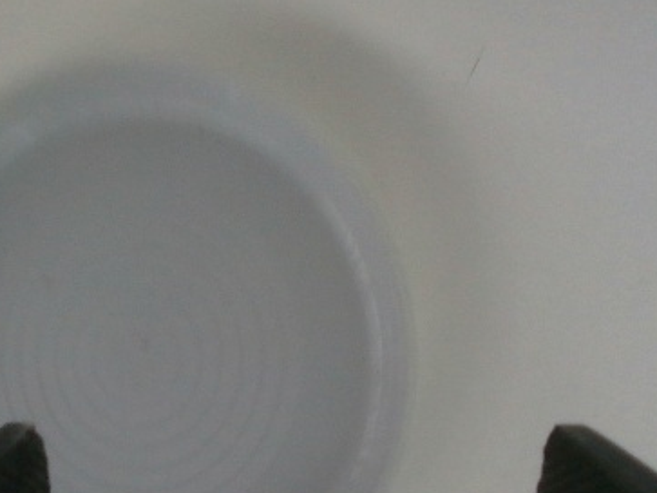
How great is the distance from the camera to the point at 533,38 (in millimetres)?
262

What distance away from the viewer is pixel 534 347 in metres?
0.26

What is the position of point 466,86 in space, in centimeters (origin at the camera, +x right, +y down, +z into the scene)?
(4.3, -5.0, 26.5)

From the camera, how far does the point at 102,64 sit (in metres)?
0.27

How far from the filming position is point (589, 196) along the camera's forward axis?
25.6 centimetres

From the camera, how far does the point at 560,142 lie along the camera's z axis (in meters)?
0.26

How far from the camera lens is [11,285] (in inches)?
10.53

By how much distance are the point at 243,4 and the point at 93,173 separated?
0.08m

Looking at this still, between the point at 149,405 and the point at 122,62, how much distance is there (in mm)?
113

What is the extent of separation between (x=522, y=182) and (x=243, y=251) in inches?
3.46

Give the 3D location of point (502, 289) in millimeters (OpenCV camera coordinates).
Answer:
(53, 13, 258)

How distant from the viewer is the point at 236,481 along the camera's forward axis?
0.825ft

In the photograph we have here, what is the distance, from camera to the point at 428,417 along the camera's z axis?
0.867 ft

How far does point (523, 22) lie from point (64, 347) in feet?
0.59

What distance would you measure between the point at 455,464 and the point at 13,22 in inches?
8.49

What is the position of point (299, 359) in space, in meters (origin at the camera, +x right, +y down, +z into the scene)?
(-0.009, 0.035, 0.250)

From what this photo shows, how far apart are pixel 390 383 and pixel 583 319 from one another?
6.2 cm

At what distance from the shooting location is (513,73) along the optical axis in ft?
0.86
